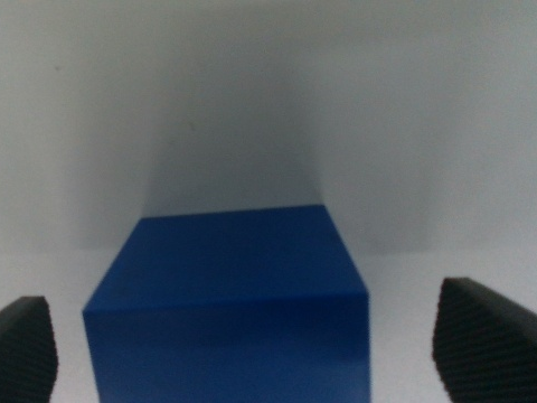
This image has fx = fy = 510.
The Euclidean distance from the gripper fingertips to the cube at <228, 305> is 13 mm.
